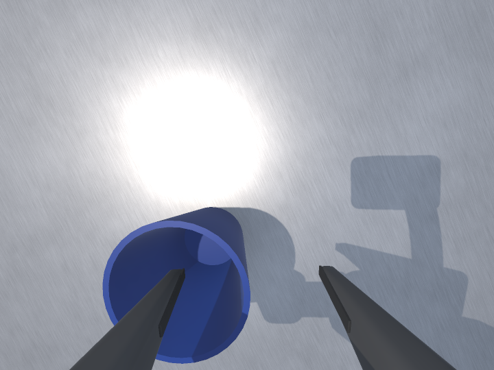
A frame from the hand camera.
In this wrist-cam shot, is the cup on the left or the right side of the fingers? Left
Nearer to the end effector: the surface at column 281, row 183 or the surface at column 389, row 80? The surface at column 281, row 183
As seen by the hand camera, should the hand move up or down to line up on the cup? Down
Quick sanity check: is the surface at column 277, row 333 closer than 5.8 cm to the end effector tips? No
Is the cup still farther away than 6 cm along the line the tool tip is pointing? No
